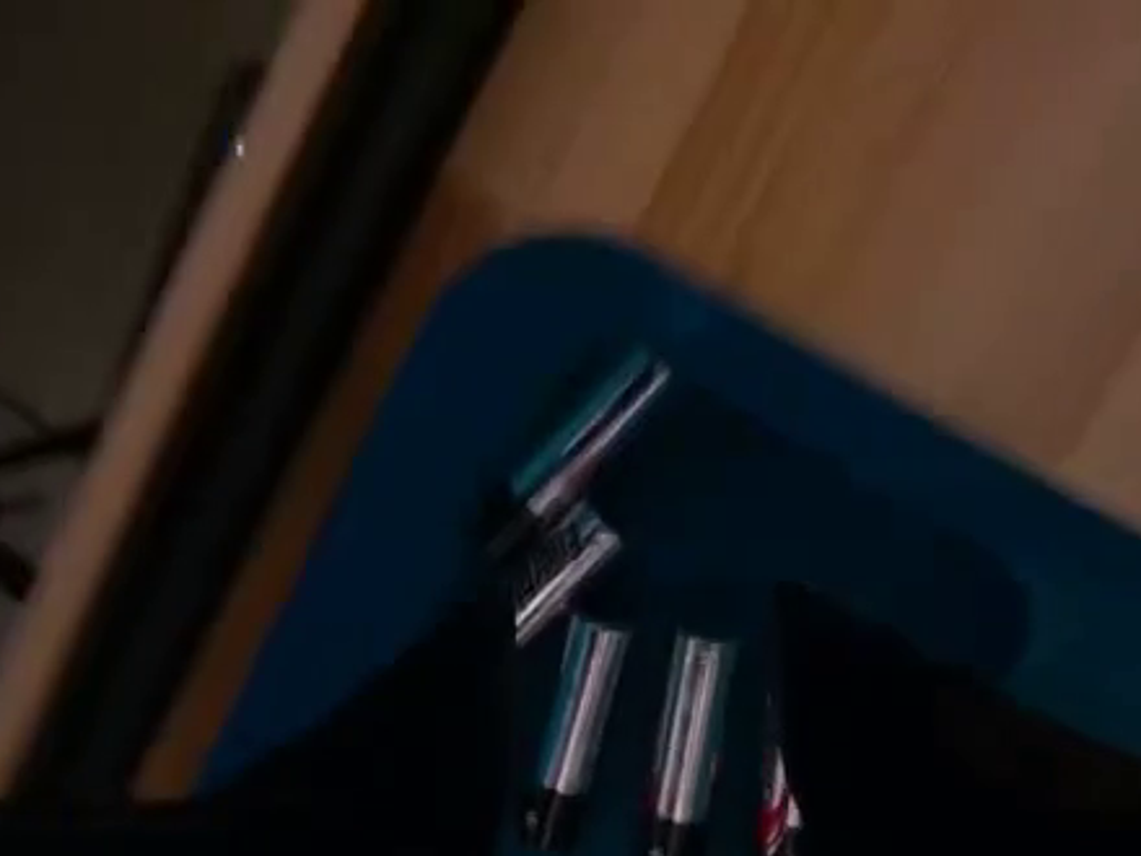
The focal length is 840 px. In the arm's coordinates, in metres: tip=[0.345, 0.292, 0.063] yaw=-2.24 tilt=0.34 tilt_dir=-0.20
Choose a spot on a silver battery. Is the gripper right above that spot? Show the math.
Silver battery: pixel (579, 546)
Going straight down, the gripper lands at: (664, 557)
Offset right in the picture: about -0.016 m
Offset up in the picture: about 0.003 m
Picture right, in the arm's axes = (cos(yaw), sin(yaw)) = (cos(-2.24), sin(-2.24)) = (-0.620, -0.784)
Picture up, in the arm's axes = (-sin(yaw), cos(yaw)) = (0.784, -0.620)
Move = offset right * picture right + offset up * picture up = -0.016 * (-0.620, -0.784) + 0.003 * (0.784, -0.620) = (0.012, 0.011) m
Goal = tip + move = (0.345, 0.292) + (0.012, 0.011) = (0.357, 0.303) m
Length of the move = sqrt(0.012^2 + 0.011^2) = 0.016 m
Lined up (within 0.02 m)? 0.016 < 0.02, so yes
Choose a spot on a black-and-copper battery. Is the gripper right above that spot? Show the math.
Black-and-copper battery: pixel (597, 644)
Going straight down, the gripper lands at: (664, 557)
Offset right in the picture: about -0.013 m
Offset up in the picture: about -0.016 m
Picture right, in the arm's axes = (cos(yaw), sin(yaw)) = (cos(-2.24), sin(-2.24)) = (-0.620, -0.784)
Picture up, in the arm's axes = (-sin(yaw), cos(yaw)) = (0.784, -0.620)
Move = offset right * picture right + offset up * picture up = -0.013 * (-0.620, -0.784) + (-0.016) * (0.784, -0.620) = (-0.004, 0.020) m
Goal = tip + move = (0.345, 0.292) + (-0.004, 0.020) = (0.341, 0.312) m
Length of the move = sqrt((-0.004)^2 + 0.020^2) = 0.02040 m
Lined up (within 0.02 m)? 0.02040 >= 0.02, so no
